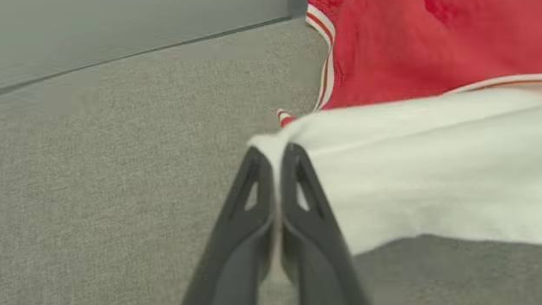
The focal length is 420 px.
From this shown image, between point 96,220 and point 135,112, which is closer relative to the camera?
point 96,220

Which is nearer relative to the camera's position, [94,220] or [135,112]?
[94,220]

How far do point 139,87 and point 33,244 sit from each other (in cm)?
13.3

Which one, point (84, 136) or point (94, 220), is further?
point (84, 136)

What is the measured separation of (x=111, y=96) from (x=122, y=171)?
2.76 inches

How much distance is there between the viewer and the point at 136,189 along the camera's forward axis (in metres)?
0.277

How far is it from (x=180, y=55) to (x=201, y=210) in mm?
142

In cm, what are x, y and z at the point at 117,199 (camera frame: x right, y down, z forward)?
(-10.0, 3.0, 27.4)

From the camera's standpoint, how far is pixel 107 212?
27.0 centimetres

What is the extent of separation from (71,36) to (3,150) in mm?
368

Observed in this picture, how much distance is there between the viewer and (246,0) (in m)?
0.629

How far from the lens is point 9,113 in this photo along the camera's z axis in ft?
1.053

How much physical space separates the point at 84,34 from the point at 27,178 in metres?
0.395

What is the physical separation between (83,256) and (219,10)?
0.472 m

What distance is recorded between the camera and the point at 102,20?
0.597 meters

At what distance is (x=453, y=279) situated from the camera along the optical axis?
24.4cm

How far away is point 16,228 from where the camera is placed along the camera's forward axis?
0.269 metres

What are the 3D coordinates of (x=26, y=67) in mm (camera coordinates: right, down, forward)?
(-381, -133, 638)

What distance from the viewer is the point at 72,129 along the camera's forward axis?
0.996 ft

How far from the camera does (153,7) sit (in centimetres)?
59.9

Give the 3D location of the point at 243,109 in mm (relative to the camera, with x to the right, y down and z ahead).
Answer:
(-20, -31, 303)
